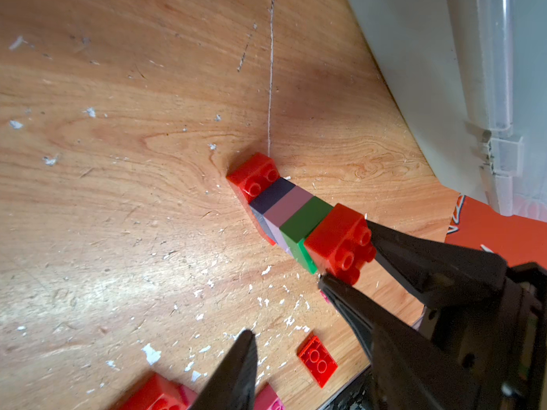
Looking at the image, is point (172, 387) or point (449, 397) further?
point (172, 387)

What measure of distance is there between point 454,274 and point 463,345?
0.035 meters

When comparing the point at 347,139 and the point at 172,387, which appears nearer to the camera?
the point at 172,387

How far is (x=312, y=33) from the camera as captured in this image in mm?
197

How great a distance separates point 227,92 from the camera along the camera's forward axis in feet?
0.576

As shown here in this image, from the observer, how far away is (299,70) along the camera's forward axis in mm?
202

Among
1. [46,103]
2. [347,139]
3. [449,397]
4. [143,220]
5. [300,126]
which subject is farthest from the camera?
[347,139]

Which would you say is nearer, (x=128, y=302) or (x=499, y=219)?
(x=128, y=302)

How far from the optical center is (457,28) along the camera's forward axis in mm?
148

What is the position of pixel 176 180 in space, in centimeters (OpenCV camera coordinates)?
(-6.0, -1.5, 17.7)

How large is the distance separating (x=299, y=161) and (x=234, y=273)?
0.346ft

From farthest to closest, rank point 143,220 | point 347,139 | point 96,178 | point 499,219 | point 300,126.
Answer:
point 499,219 > point 347,139 > point 300,126 > point 143,220 > point 96,178

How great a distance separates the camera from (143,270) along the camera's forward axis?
185 millimetres

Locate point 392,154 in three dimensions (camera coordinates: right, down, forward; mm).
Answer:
(156, -62, 324)

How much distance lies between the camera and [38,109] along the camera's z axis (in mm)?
131

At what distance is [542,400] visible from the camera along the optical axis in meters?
0.099

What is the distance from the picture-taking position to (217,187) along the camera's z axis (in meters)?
0.194

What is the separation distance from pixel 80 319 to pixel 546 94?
0.351m

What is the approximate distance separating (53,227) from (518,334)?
0.234 metres

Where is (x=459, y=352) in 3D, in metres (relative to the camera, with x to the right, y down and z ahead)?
(0.099, 0.073, 0.131)

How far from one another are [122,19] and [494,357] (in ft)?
0.760

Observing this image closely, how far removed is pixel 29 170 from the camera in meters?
0.137

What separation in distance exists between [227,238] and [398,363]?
15.9cm
